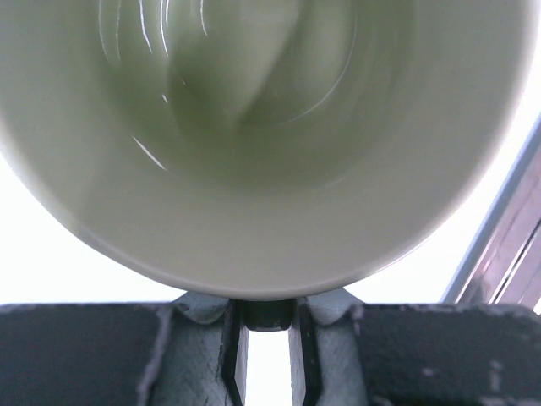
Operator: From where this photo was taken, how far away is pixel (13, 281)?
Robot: Roughly 24.8 cm.
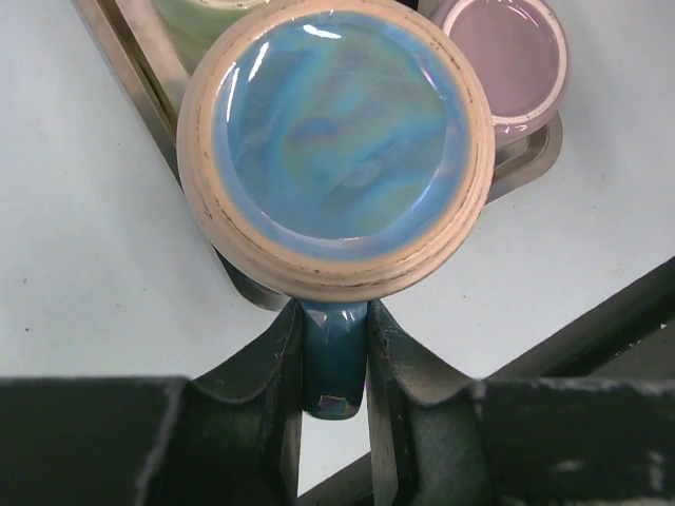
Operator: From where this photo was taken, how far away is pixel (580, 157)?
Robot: Roughly 31.0 cm.
